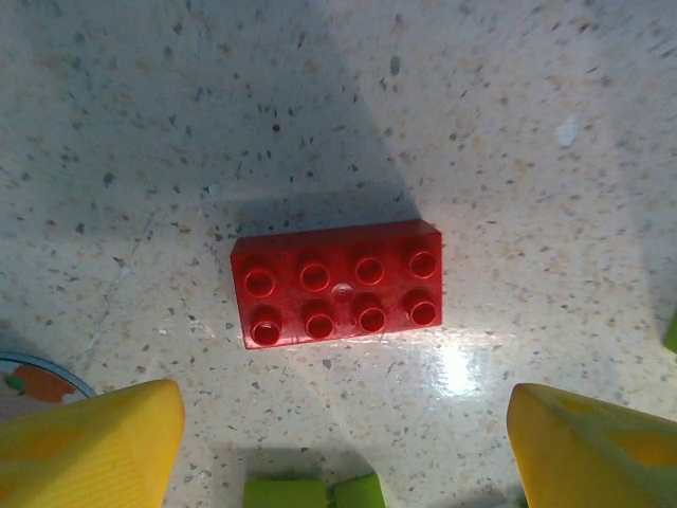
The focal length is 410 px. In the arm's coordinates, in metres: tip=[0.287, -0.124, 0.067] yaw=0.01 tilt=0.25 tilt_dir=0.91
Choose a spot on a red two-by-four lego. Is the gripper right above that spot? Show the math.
Red two-by-four lego: pixel (336, 284)
Where the gripper would land: (327, 336)
Gap right in the image: about 0.004 m
Gap up in the image: about 0.015 m
Image right, in the arm's axes = (cos(yaw), sin(yaw)) = (cos(0.01), sin(0.01)) = (1.000, 0.010)
Image up, in the arm's axes = (-sin(yaw), cos(yaw)) = (-0.010, 1.000)
Move = gap right * image right + gap up * image up = 0.004 * (1.000, 0.010) + 0.015 * (-0.010, 1.000) = (0.004, 0.015) m
Target = tip + move = (0.287, -0.124) + (0.004, 0.015) = (0.291, -0.109) m
Length of the move = sqrt(0.004^2 + 0.015^2) = 0.016 m
Lined up (within 0.02 m)? 0.016 < 0.02, so yes
